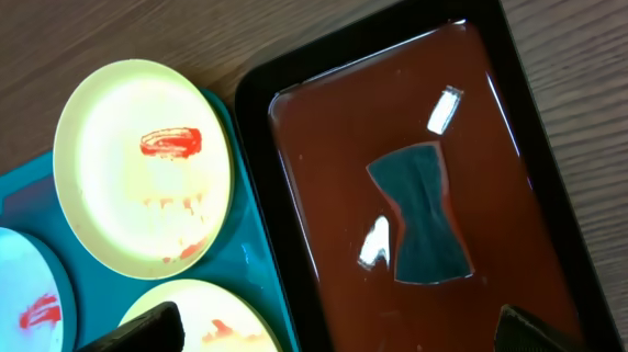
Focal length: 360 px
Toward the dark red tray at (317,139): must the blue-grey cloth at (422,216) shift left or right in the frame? Left
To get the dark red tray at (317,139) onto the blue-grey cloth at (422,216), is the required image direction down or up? Down
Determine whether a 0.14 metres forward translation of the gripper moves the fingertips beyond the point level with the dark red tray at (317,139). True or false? False
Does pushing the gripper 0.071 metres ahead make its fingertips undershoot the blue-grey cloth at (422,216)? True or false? True
